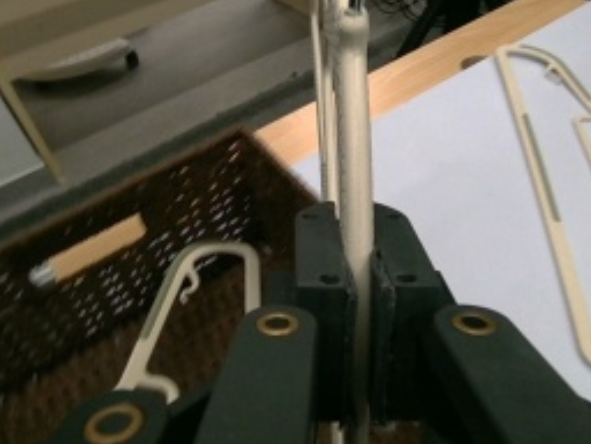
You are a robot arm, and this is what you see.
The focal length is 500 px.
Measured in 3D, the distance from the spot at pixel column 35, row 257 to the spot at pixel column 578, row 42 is 64 cm.
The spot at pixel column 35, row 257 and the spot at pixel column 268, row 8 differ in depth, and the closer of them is the spot at pixel column 35, row 257.
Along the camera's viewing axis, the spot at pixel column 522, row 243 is 41 cm out.
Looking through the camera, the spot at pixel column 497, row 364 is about 6 cm away.
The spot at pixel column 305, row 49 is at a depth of 183 cm.
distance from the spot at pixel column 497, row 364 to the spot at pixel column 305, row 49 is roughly 189 cm
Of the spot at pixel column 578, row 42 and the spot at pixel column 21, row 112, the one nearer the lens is the spot at pixel column 578, row 42.
